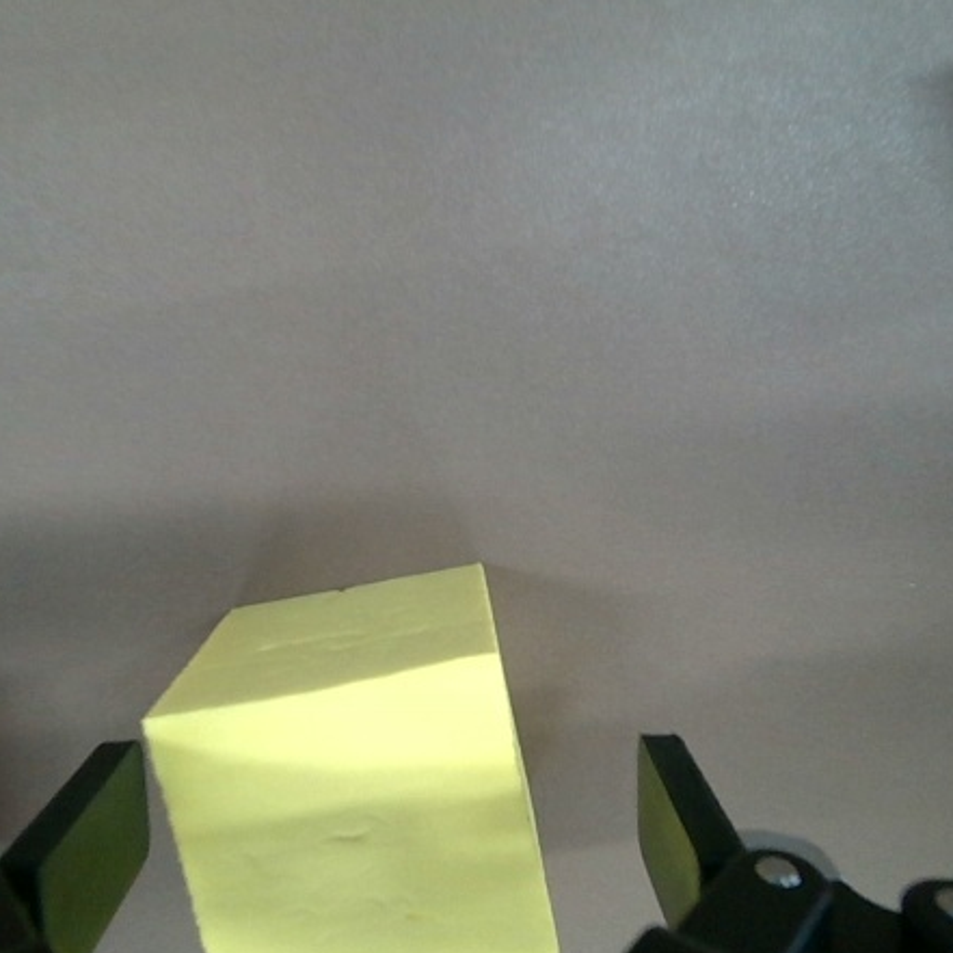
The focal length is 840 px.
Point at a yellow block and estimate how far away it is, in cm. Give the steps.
Location: (340, 770)
Opposite edges: (174, 827), (520, 761)
Size in pixels = √((520 − 174)² + (827 − 761)²) = 352 px
True size ≈ 6.1 cm
Distance = focal length × true size ÷ size in pixels = 840 × 6.1 ÷ 352 = 14.6 cm
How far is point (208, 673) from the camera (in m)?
0.162
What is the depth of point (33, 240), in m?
0.192
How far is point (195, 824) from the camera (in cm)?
14.3
